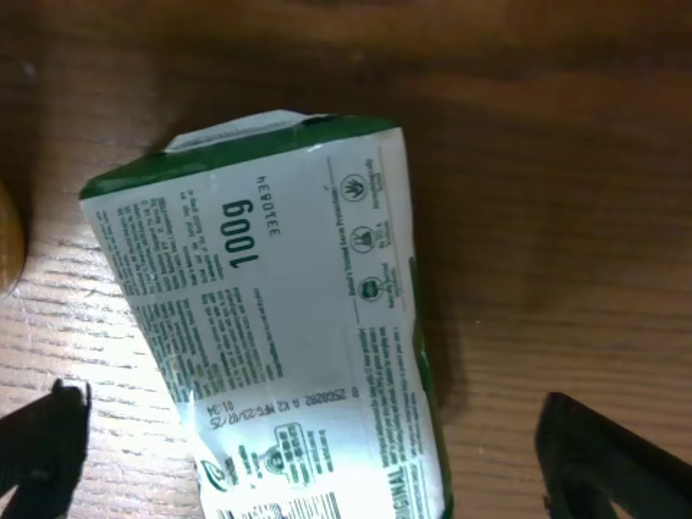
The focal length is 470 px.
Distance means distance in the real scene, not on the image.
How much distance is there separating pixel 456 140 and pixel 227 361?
0.067 metres

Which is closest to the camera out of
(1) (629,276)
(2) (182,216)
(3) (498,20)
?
(2) (182,216)

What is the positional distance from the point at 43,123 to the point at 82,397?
69 millimetres

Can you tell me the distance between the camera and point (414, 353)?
0.296ft

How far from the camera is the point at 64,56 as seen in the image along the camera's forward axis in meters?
0.093

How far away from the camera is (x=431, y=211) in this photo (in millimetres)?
110

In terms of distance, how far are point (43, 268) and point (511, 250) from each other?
111 millimetres

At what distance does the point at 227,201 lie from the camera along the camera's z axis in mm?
76

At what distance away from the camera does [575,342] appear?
0.123m

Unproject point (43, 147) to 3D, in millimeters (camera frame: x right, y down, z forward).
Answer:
(-67, -25, 98)

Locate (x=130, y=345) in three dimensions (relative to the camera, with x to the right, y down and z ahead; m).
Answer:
(-0.054, 0.022, 0.113)

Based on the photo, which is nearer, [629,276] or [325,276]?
[325,276]

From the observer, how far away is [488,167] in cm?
10.8

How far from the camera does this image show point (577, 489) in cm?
8.3

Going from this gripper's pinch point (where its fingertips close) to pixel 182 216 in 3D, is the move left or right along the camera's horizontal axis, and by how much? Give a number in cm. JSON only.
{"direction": "left", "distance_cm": 2.0}

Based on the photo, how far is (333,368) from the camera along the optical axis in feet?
0.285

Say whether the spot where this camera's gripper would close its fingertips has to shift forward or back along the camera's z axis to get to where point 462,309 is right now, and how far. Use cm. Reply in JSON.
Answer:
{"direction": "forward", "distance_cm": 2.3}

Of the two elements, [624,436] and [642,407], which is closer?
[624,436]

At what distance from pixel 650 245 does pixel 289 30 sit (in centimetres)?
9.7

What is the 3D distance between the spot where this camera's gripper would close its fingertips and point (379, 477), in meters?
0.017

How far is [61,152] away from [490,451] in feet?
0.434

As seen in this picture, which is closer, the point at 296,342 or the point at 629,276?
the point at 296,342

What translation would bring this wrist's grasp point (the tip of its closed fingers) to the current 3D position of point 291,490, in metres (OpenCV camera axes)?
(-0.004, 0.013, 0.000)

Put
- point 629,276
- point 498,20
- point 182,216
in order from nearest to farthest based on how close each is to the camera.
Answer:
point 182,216 < point 498,20 < point 629,276

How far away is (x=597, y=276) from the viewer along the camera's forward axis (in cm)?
11.8

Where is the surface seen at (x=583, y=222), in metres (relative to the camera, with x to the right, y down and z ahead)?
(0.055, -0.009, 0.113)

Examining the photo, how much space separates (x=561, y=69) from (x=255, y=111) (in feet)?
0.216
